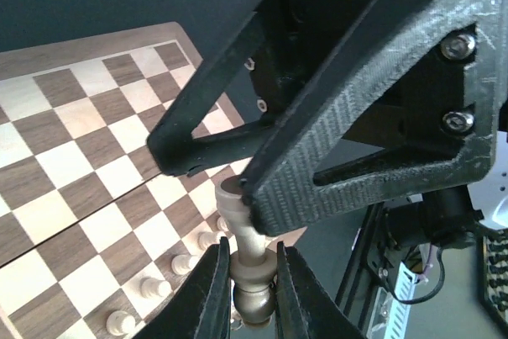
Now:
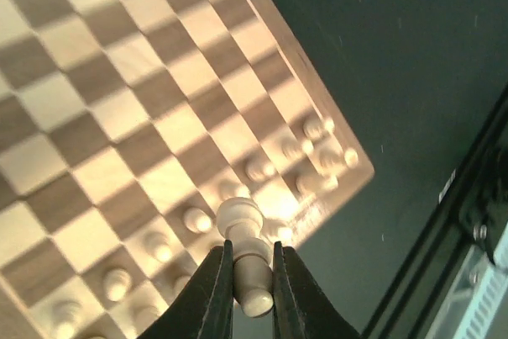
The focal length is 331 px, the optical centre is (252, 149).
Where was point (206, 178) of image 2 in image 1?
[186, 231]
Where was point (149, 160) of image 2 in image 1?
[141, 215]
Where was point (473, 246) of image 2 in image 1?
[380, 288]
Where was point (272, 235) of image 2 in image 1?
hidden
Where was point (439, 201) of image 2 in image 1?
[352, 251]
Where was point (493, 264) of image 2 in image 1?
[396, 299]
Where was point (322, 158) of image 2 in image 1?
hidden
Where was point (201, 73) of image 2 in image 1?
hidden
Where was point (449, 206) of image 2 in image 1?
[359, 255]
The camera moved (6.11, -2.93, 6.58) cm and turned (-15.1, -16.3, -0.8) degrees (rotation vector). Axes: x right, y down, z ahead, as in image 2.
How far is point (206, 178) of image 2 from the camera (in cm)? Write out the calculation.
Same point in image 1: (186, 231)
Lens distortion: small
With the camera's turn undone = (186, 231) rotated by (15.1, 16.3, 0.8) degrees = (282, 141)
Disparity in x = 282 − 206 = 76 px
Pixels from centre = 282 − 252 = 30 px
Depth = (focal length × move right − pixels from centre × move ahead) ÷ disparity = (331 × 6.11 − 30 × 6.58) ÷ 76 = (2022.41 − 197.4) ÷ 76 = 1825.01 ÷ 76 = 24.0 cm
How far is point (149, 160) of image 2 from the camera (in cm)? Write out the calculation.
Same point in image 1: (141, 215)
Lens distortion: small
With the camera's turn undone = (141, 215) rotated by (15.1, 16.3, 0.8) degrees = (240, 124)
Disparity in x = 240 − 149 = 91 px
Pixels from centre = 240 − 252 = -12 px
Depth = (focal length × move right − pixels from centre × move ahead) ÷ disparity = (331 × 6.11 − (-12) × 6.58) ÷ 91 = (2022.41 − (-78.96)) ÷ 91 = 2101.37 ÷ 91 = 23.1 cm
